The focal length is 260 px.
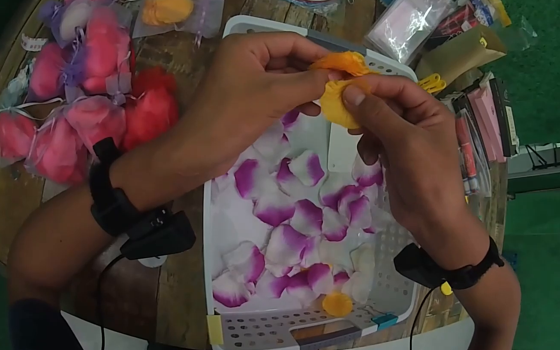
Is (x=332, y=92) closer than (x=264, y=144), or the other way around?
(x=332, y=92)

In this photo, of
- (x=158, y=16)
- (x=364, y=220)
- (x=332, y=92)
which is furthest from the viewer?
(x=364, y=220)

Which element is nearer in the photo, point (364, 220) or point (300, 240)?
point (300, 240)

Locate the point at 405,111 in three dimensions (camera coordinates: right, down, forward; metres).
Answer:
(0.103, -0.052, 0.196)

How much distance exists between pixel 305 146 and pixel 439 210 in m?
0.198

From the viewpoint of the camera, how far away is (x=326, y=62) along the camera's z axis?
18.0 cm

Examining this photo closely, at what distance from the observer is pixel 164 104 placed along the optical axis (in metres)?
0.245

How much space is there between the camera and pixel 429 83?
279mm

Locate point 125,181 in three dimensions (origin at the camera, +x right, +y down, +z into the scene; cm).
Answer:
(-10.7, 0.7, 15.9)

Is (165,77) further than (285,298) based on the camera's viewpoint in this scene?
No

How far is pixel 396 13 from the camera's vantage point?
367 mm

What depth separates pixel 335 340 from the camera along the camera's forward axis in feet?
0.794

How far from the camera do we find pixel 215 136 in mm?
156

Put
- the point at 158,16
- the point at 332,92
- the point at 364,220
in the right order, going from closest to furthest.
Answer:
the point at 332,92, the point at 158,16, the point at 364,220

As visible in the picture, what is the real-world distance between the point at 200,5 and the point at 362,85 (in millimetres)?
242

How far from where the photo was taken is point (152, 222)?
0.199 metres

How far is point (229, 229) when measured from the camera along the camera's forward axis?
28.8 cm

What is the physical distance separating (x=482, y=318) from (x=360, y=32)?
47.6 centimetres

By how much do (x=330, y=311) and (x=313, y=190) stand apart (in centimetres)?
15.6

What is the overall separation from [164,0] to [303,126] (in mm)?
249

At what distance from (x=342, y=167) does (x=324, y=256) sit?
122 mm

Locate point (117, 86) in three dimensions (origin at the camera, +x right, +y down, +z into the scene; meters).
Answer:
(-0.165, -0.082, 0.217)

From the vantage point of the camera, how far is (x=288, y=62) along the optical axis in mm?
203
